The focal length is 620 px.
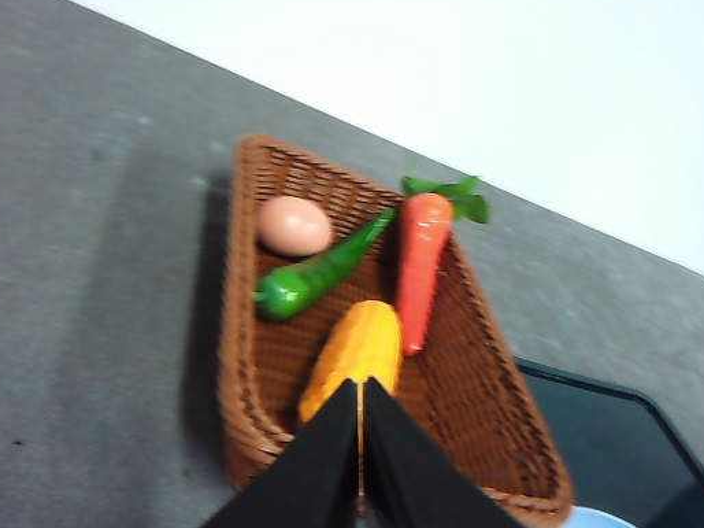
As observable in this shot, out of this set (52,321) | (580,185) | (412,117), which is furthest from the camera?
(580,185)

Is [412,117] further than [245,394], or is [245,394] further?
[412,117]

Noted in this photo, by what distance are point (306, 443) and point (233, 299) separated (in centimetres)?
22.9

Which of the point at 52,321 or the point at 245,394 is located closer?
the point at 245,394

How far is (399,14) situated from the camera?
74.7cm

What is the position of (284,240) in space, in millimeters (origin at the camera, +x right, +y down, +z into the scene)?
(-49, -17, 449)

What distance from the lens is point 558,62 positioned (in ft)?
2.695

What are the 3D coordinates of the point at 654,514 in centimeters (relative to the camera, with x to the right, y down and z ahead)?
(22.6, 18.8, 47.1)

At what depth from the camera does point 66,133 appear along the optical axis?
1.566 feet

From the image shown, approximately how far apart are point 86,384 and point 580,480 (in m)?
0.346

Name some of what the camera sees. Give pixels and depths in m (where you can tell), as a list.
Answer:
- green chilli pepper (312, 274): 0.412 m
- elongated yellow-orange corn cob (354, 360): 0.341 m
- shallow brown woven wicker basket (256, 369)

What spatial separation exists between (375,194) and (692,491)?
36.5 cm

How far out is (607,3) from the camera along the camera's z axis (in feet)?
2.562

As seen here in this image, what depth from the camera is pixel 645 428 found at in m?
0.572

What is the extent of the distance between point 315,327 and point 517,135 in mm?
578

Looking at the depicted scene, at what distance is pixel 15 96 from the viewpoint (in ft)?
1.577

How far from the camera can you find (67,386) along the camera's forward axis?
12.26 inches

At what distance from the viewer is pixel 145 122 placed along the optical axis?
21.71 inches
